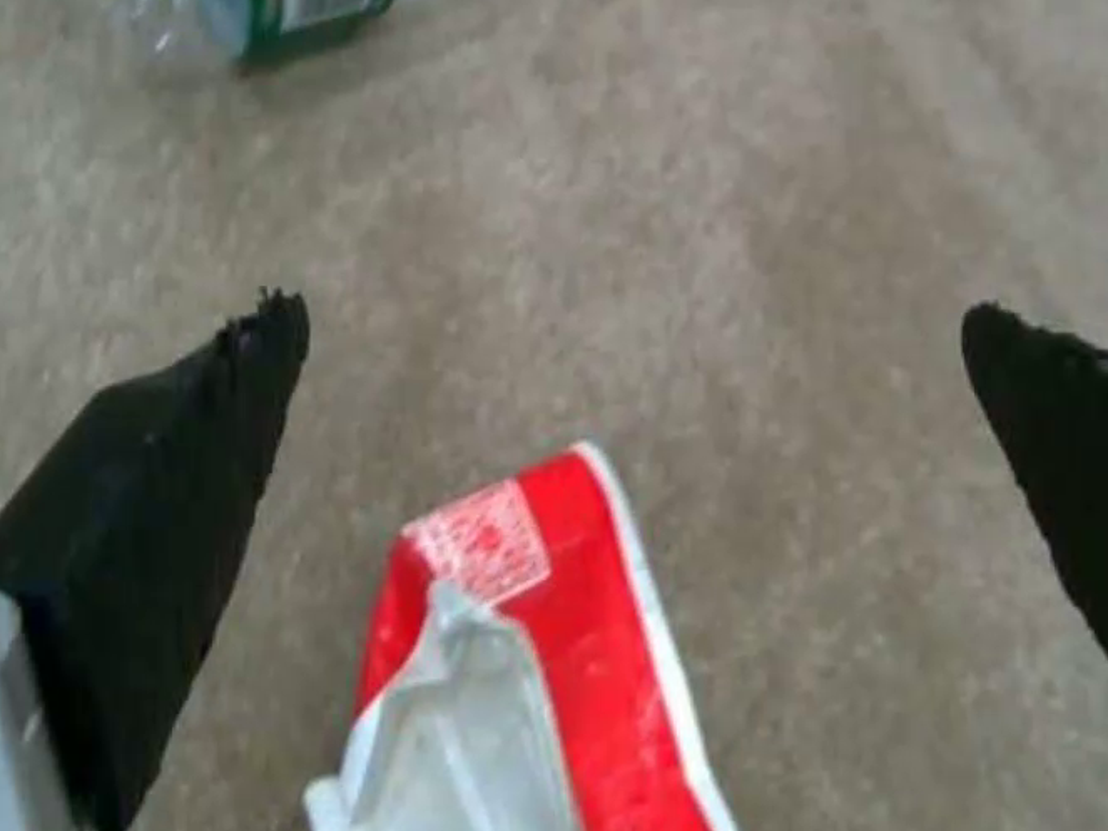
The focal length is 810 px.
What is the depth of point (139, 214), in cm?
24.8
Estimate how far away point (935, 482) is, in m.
0.31
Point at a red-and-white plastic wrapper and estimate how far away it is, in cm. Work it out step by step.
Location: (525, 716)
Endpoints: (347, 753), (673, 644)
Span in pixels = √((673 - 347)² + (753 - 644)²) = 344 px
True span ≈ 8.8 cm
Depth = focal length × true span / span in pixels = 810 × 8.8 / 344 = 20.7 cm
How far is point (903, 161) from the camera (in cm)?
37.4
